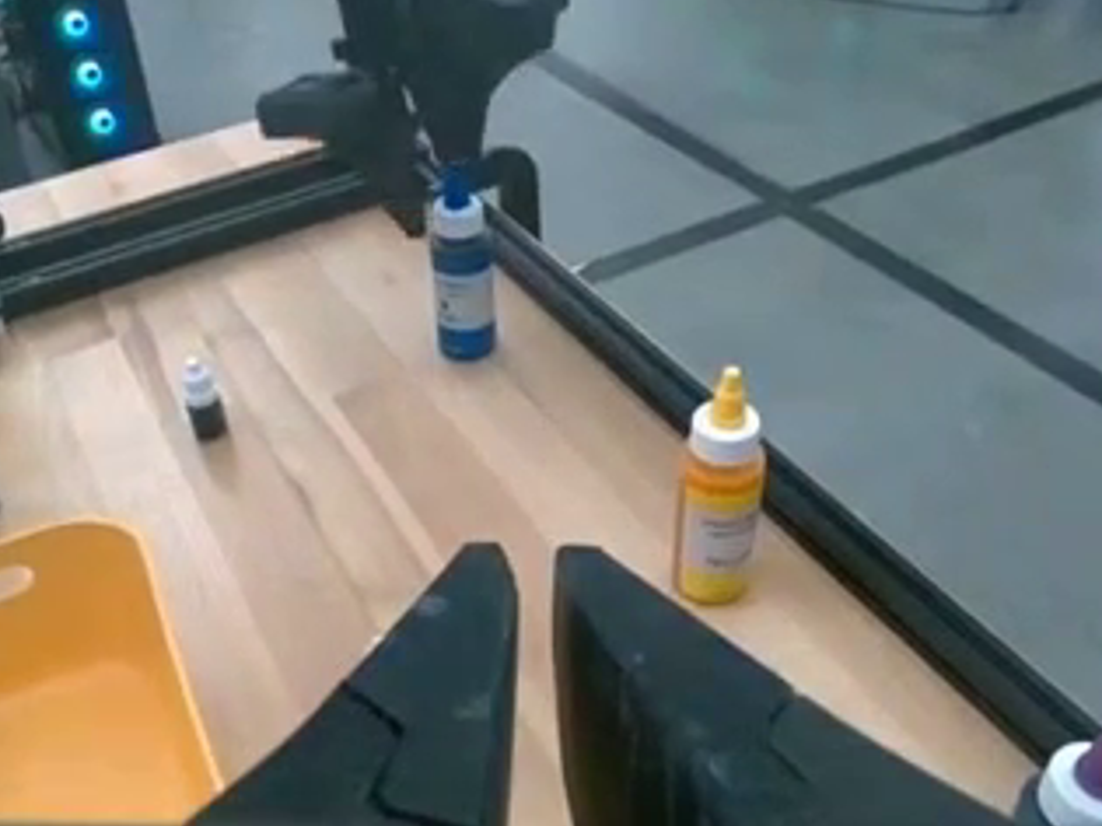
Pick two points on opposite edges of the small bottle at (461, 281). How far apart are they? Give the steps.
True size ≈ 11.4 cm
Edges: (455, 165), (466, 358)
Size in pixels = sqrt((466 - 455)^2 + (358 - 165)^2) = 193 px
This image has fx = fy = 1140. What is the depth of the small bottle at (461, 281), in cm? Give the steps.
Depth = focal length * true size / size in pixels = 1140 * 11.4 / 193 = 67.3 cm
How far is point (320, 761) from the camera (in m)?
0.065
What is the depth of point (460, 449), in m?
0.613
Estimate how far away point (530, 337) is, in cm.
68.6
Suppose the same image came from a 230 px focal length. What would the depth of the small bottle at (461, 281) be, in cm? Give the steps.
Depth = focal length * true size / size in pixels = 230 * 11.4 / 193 = 13.6 cm
